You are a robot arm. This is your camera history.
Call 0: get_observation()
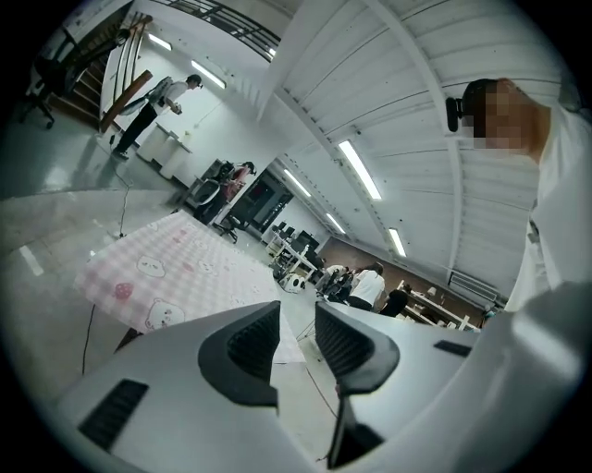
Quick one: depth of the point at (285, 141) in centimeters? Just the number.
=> 329
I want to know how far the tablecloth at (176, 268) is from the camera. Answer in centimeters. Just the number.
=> 34
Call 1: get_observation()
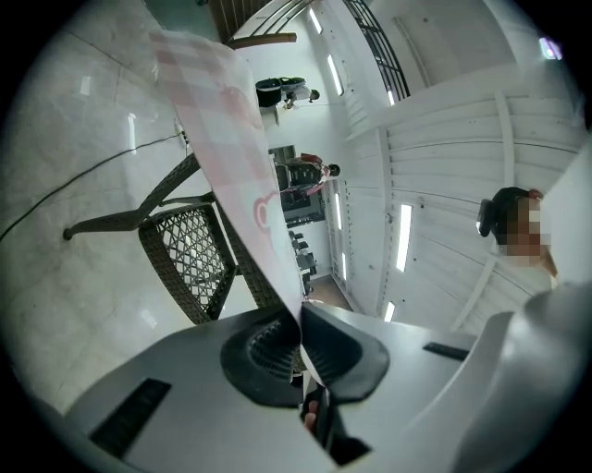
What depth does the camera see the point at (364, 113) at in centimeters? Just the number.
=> 232
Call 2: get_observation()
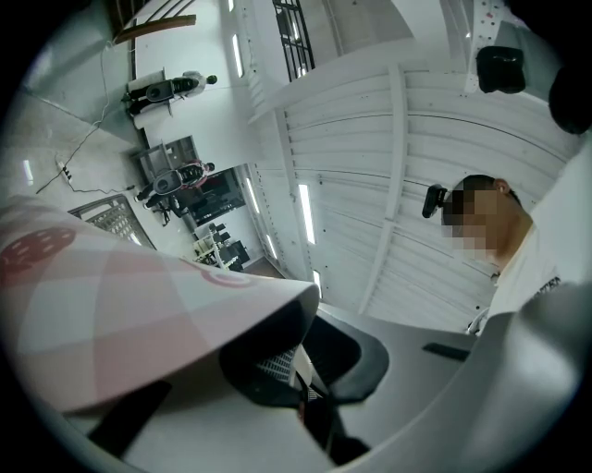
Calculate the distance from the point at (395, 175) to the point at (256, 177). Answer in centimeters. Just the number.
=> 380
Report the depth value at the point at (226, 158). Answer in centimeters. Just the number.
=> 282
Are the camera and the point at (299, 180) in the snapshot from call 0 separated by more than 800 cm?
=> no
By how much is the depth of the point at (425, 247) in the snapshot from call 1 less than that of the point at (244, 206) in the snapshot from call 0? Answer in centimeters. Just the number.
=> 142
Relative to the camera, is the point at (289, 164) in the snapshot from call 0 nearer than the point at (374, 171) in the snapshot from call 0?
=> no
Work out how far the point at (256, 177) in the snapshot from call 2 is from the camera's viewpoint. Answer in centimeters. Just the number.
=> 403
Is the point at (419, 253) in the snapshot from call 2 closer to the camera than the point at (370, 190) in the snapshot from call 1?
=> yes
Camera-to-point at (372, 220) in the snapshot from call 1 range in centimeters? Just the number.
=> 347
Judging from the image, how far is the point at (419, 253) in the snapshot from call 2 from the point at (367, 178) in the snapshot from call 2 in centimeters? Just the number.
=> 122
